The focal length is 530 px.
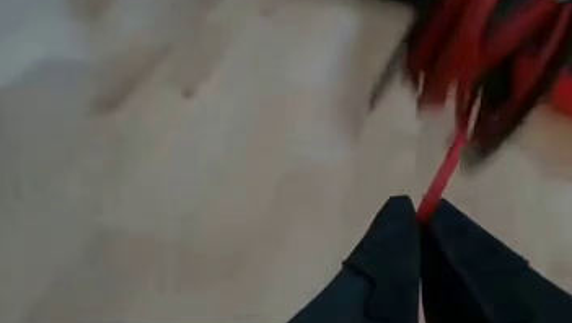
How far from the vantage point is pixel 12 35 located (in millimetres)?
466

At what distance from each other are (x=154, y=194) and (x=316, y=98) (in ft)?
0.497

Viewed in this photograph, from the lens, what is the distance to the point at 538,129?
40.8cm

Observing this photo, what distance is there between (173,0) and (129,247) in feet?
1.007

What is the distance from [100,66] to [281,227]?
0.219 meters

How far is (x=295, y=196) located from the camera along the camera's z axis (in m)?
0.340

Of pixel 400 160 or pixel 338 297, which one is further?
pixel 400 160

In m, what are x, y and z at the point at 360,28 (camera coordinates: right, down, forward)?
(0.075, -0.133, 0.518)

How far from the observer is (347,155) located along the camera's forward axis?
372 millimetres

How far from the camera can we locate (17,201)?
0.328m

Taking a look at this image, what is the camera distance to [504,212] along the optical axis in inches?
13.18

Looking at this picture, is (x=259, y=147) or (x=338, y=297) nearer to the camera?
(x=338, y=297)

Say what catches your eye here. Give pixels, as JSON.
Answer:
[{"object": "red wire", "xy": [448, 160]}]

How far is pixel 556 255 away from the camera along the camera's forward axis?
1.017ft

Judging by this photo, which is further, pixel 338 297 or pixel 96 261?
pixel 96 261

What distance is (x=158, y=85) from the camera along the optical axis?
42.4cm

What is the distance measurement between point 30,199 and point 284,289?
0.517 ft

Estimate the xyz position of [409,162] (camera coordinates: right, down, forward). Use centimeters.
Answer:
(8.8, 0.1, 36.9)
